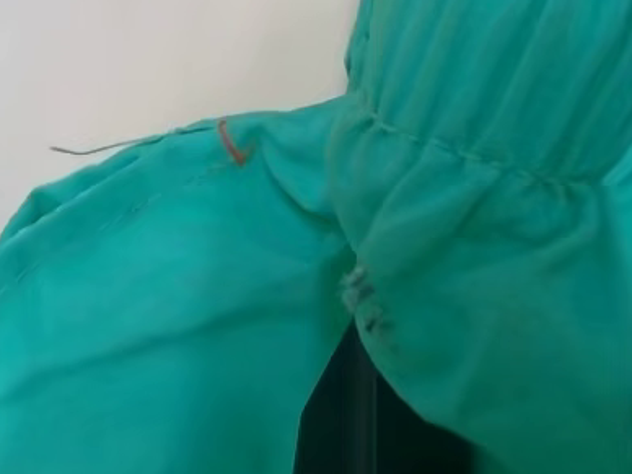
depth from camera for the point at (227, 186)
Report lengths in meters.
Somewhere near 0.117 m.
Roughly how far is the point at (308, 460) from the point at (13, 346) in the actual scene? Report lengths in meters.
roughly 0.076 m
Tell me the distance from the camera to the point at (197, 175). Report lengths in meters.
The camera is 0.120 m from the point at (197, 175).
